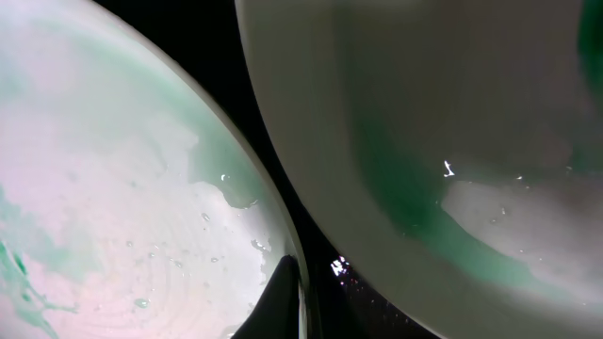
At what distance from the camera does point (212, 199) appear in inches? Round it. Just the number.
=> 4
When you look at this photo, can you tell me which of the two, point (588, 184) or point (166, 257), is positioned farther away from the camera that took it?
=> point (166, 257)
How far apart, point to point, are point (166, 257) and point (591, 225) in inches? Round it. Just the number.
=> 5
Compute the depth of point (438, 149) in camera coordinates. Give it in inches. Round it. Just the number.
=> 3
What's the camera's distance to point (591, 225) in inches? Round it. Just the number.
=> 3
